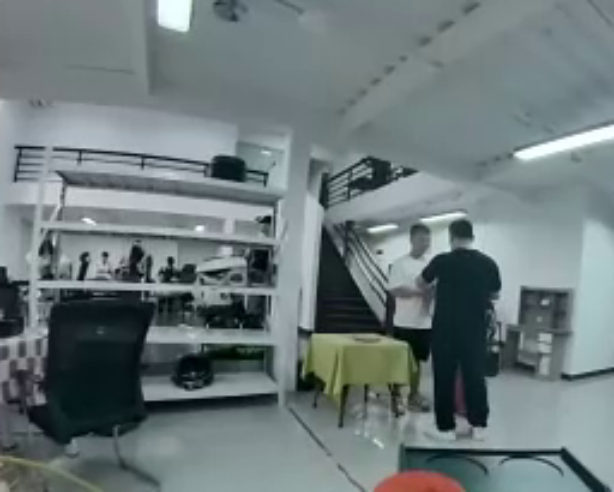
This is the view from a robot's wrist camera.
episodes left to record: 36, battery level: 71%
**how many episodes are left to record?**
there are 36 episodes left to record.

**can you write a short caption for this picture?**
two people stand together in a bright open workspace with metal shelves and a cloth-covered table.

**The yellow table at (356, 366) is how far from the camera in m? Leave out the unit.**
2.60

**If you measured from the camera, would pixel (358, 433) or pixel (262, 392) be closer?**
pixel (358, 433)

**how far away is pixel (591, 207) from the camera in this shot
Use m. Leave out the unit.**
4.12

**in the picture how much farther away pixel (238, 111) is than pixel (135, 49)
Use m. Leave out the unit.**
1.00

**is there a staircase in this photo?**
yes, there's a dark staircase going up behind the people.

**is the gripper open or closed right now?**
i can't tell, since no gripper fingers are clearly visible in the photo.

